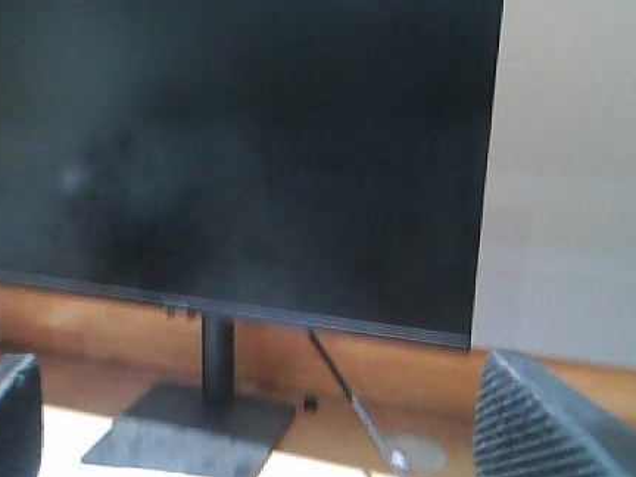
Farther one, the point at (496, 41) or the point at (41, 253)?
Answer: the point at (41, 253)
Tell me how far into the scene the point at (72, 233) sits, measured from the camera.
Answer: 70.6 centimetres
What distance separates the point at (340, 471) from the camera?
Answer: 72.3 centimetres
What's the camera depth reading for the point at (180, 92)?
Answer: 64.6 centimetres
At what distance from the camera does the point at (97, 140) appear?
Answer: 67.8 centimetres
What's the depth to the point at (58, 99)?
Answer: 68.1 centimetres
